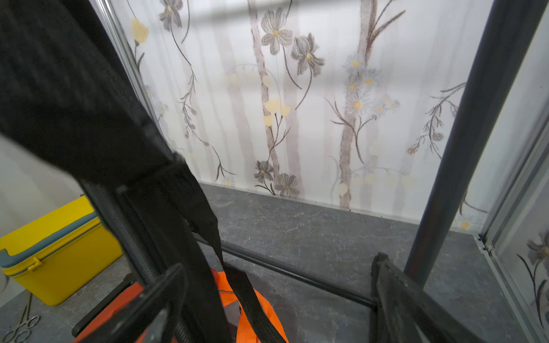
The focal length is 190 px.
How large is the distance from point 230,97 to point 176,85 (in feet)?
0.792

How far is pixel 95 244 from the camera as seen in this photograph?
526 millimetres

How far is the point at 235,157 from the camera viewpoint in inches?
31.43

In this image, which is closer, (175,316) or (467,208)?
(175,316)

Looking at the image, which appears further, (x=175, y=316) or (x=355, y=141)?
(x=355, y=141)

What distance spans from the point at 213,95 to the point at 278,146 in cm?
29.8

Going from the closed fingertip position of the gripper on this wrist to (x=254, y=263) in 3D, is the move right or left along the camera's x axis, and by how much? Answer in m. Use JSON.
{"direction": "left", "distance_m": 0.064}

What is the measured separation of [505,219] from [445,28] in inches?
17.65

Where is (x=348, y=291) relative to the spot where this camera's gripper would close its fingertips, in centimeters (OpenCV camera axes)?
(15.6, 21.0, 33.6)

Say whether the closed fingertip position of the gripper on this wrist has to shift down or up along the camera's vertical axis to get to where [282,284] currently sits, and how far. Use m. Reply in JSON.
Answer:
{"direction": "down", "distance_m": 0.218}

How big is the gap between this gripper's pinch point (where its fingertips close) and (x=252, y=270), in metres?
0.467

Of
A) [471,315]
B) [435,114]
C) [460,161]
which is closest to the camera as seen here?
[460,161]

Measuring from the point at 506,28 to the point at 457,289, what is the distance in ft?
1.711

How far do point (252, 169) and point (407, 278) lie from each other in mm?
730

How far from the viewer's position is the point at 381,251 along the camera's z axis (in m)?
0.516

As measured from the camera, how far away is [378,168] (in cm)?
59.9

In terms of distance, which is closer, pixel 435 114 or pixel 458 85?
pixel 458 85

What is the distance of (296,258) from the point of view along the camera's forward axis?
526 mm

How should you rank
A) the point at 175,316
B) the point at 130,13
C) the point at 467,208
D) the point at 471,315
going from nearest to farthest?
the point at 175,316
the point at 471,315
the point at 467,208
the point at 130,13

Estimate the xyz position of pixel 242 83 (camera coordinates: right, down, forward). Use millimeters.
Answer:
(-118, -258, 642)

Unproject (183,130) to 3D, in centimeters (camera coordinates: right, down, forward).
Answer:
(-41.4, -14.6, 84.1)

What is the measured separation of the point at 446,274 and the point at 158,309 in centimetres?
60.2

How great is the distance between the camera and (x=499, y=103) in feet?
0.390

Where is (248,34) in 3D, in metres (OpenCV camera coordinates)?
(-0.087, -0.361, 0.564)

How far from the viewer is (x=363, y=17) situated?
450mm

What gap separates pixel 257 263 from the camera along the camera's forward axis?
494 millimetres

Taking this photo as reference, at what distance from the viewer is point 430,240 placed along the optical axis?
0.590ft
